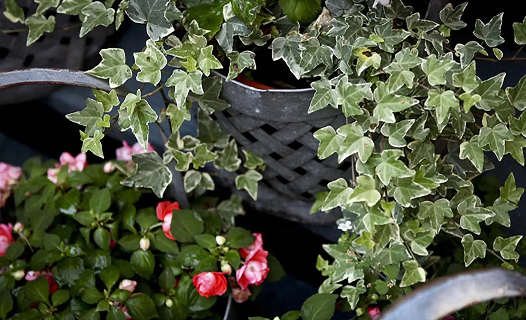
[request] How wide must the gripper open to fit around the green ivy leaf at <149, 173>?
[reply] 5.3 centimeters
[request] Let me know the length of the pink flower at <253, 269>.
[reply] close to 5.1 centimeters
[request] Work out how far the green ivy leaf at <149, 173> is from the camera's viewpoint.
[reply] 92.4 centimeters, roughly.
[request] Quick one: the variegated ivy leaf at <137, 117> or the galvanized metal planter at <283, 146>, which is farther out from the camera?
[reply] The galvanized metal planter is more distant.
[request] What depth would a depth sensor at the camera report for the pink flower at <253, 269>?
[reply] It's roughly 91.2 centimeters from the lens.
